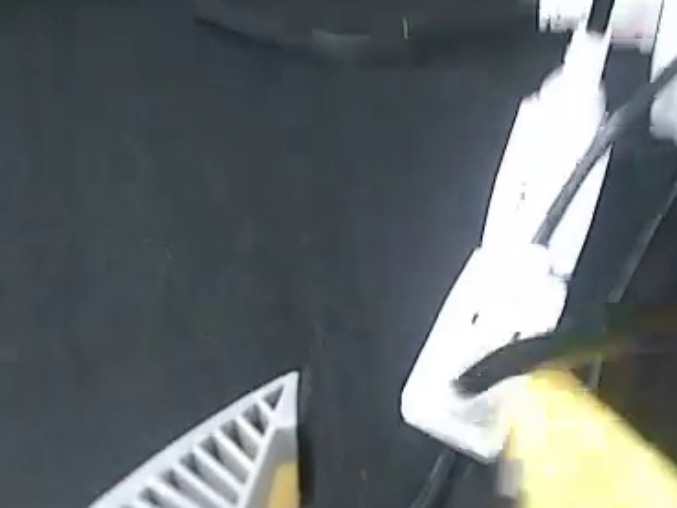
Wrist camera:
lens-to-point x=8, y=309 distance:
0.27 meters.
farther object (point x=391, y=156 | point x=182, y=457):
Point x=391, y=156.
dist point x=329, y=140 to point x=235, y=365:
0.08 meters.
camera-to-point x=235, y=365 distance:
0.25 meters.
distance point x=355, y=92 to point x=8, y=309:
0.13 meters.
